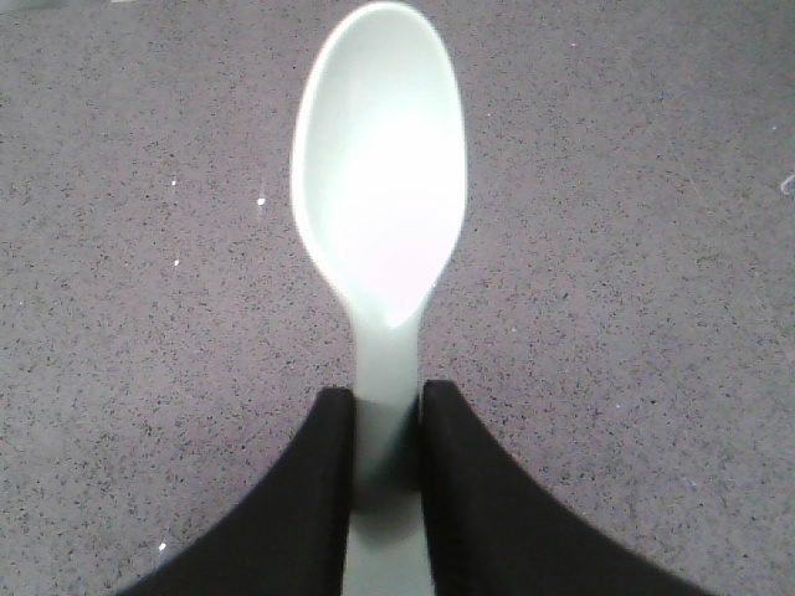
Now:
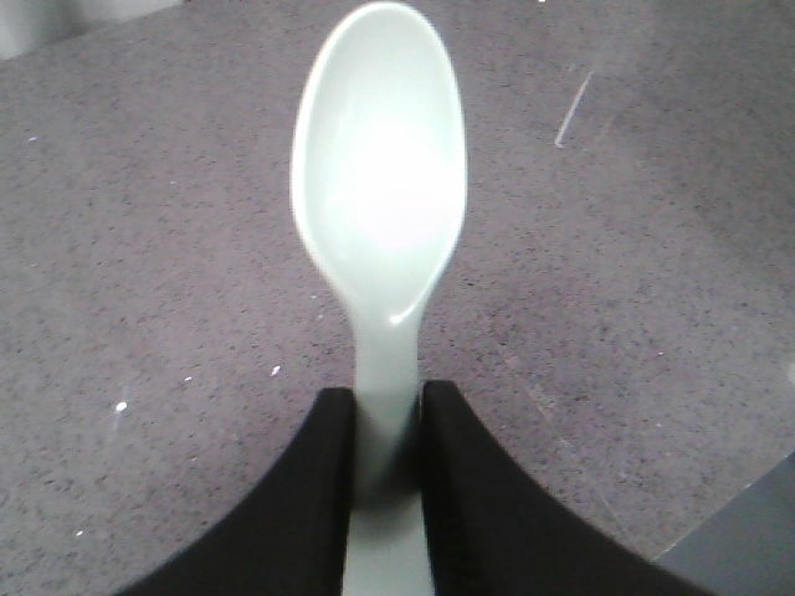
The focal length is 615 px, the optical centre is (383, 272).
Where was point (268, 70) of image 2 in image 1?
[588, 37]
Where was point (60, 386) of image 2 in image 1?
hidden
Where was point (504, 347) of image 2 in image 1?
[789, 339]
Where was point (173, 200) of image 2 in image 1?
[492, 129]
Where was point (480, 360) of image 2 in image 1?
[762, 345]
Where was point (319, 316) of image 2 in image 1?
[613, 262]
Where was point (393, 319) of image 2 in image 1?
moved
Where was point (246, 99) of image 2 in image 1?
[565, 58]
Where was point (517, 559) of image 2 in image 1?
on the gripper
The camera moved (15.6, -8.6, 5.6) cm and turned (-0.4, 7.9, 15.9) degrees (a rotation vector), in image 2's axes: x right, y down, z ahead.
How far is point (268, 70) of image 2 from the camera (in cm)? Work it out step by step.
Match in image 1: (588, 37)
Lens distortion: small
Corrected for the turn = (588, 37) rotated by (0.4, -7.9, -15.9) degrees = (429, 4)
Shift in x = 429 − 268 = 161 px
Pixels from centre = 429 − 383 = 46 px
Depth = (focal length × move right − pixels from centre × move ahead) ÷ shift = (615 × 15.6 − 46 × 5.6) ÷ 161 = (9594 − 257.6) ÷ 161 = 9336.4 ÷ 161 = 58.0 cm
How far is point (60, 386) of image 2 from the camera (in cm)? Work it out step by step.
Match in image 1: hidden, so can't triangulate
Depth ≈ 43.0 cm
